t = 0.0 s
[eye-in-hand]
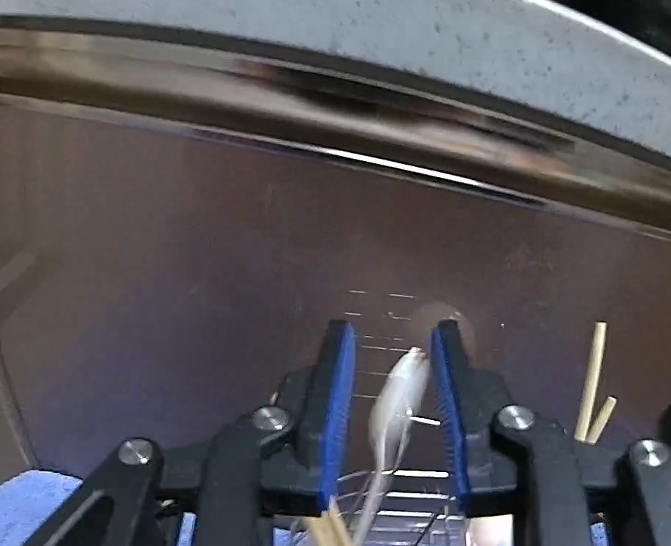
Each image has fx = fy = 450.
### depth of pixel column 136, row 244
187 mm.

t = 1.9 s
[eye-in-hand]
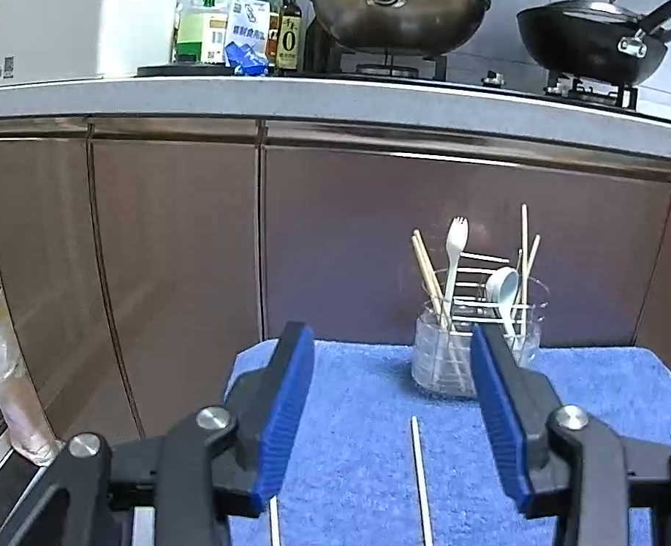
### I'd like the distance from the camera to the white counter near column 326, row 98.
477 mm.

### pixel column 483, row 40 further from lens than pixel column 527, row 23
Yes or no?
Yes.

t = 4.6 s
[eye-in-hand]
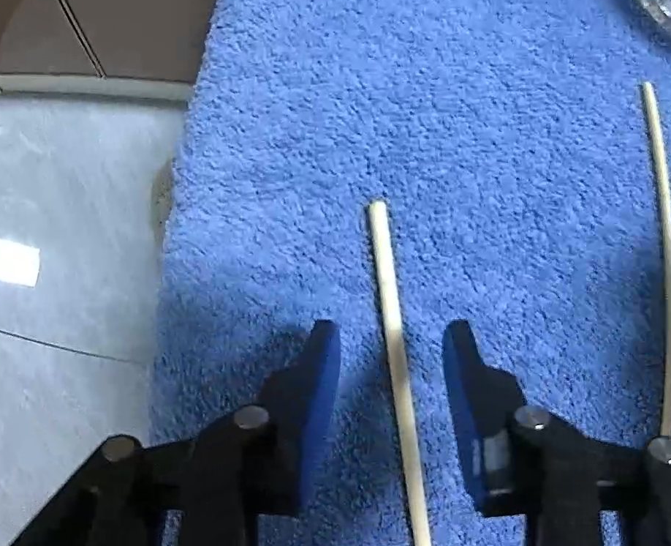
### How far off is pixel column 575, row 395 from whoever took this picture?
155 mm.

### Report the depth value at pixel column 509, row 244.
159 mm.

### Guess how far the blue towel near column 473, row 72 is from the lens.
165 mm.

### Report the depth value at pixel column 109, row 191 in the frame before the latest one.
558 mm.

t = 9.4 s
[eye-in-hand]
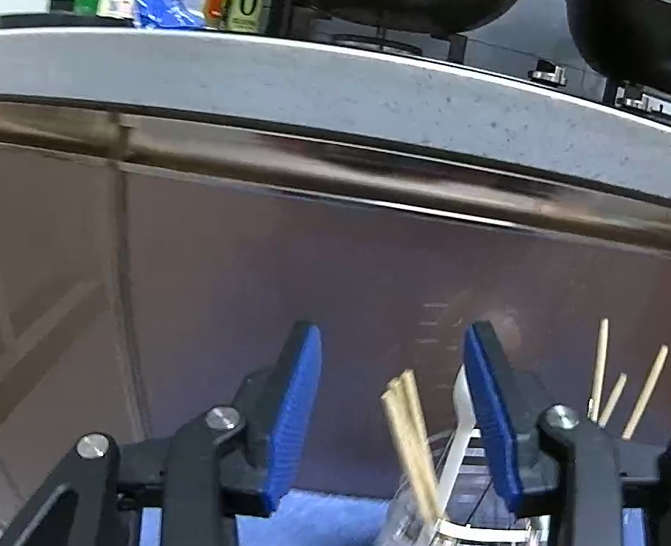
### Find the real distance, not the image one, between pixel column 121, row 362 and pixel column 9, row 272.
121 mm.

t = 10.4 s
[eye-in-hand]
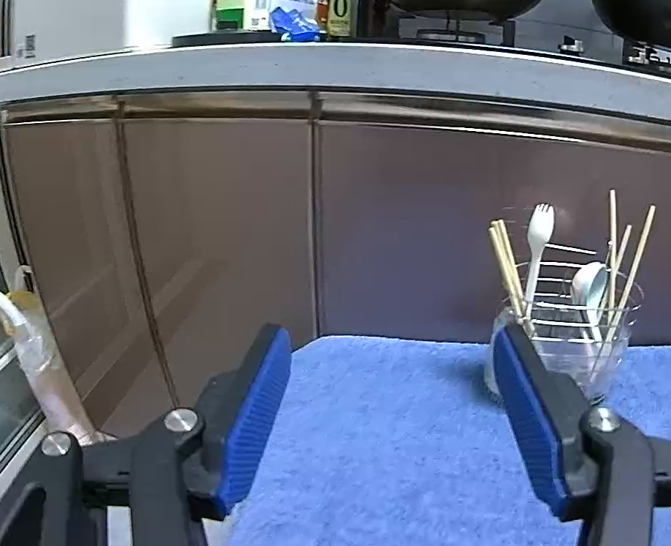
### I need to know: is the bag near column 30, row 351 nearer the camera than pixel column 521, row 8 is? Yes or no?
No.

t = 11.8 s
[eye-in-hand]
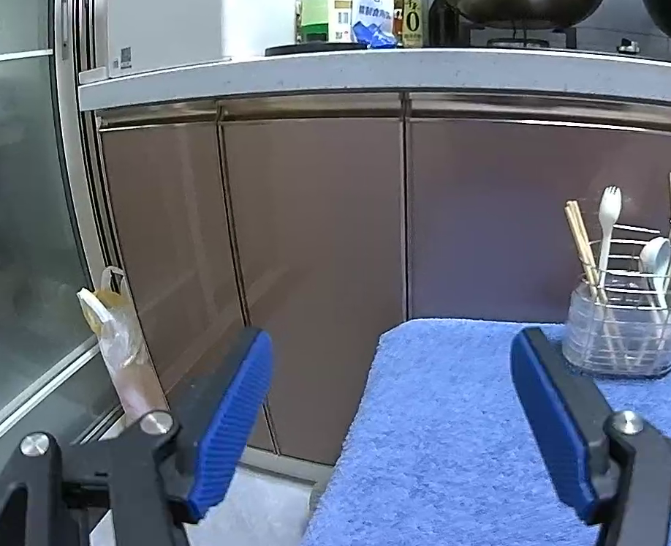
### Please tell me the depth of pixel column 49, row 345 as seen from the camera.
838 mm.

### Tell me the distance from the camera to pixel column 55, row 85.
716 mm.

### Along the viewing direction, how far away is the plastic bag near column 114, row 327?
833 mm.

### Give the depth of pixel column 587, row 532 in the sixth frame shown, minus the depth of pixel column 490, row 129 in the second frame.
-204 mm.

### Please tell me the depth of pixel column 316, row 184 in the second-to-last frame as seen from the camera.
475 mm.

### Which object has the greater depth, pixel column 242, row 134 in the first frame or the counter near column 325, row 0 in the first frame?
Pixel column 242, row 134 in the first frame.

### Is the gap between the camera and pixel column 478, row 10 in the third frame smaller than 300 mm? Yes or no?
Yes.

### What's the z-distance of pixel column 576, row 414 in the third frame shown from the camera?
155 mm.

